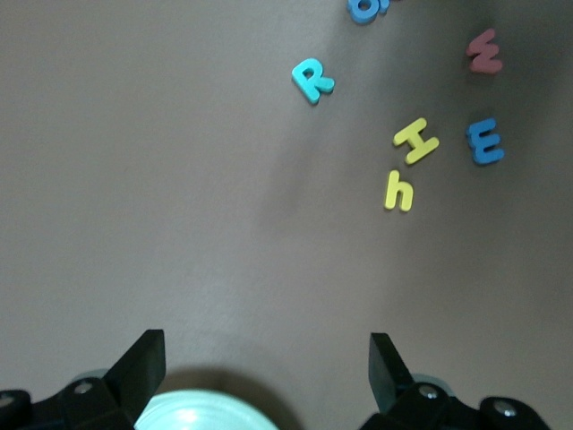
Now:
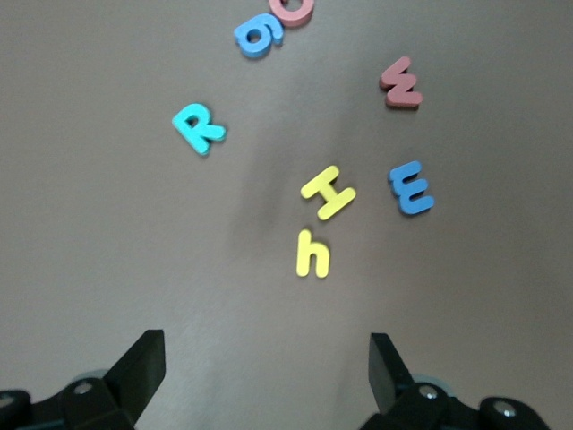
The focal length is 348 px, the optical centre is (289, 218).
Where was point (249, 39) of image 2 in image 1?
[359, 7]
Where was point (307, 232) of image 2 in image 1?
[396, 172]
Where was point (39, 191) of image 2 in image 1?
[176, 124]
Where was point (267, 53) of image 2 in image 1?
[373, 20]
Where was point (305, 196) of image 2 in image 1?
[396, 143]
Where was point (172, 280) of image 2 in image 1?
[280, 206]
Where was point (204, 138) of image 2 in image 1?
[317, 88]
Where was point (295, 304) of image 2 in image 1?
[381, 232]
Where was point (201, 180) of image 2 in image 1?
[311, 124]
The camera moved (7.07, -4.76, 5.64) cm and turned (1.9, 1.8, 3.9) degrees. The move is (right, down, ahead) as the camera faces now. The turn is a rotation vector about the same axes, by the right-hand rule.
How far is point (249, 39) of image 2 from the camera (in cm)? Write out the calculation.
Match in image 1: (359, 7)
Lens distortion: small
Without the rotation = (359, 7) rotated by (-1.9, -1.8, -3.9) degrees = (333, 20)
Parallax in x = 333 - 249 = 84 px
Pixels from centre = 333 - 289 = 44 px
Depth = (focal length * move right - pixels from centre * move ahead) / parallax = (348 * 7.07 - 44 * 5.64) / 84 = (2460.36 - 248.16) / 84 = 2212.2 / 84 = 26.3 cm
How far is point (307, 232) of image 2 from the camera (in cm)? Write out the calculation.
Match in image 1: (396, 172)
Lens distortion: small
Without the rotation = (396, 172) rotated by (-1.9, -1.8, -3.9) degrees = (381, 177)
Parallax in x = 381 - 307 = 74 px
Pixels from centre = 381 - 289 = 92 px
Depth = (focal length * move right - pixels from centre * move ahead) / parallax = (348 * 7.07 - 92 * 5.64) / 74 = (2460.36 - 518.88) / 74 = 1941.48 / 74 = 26.2 cm
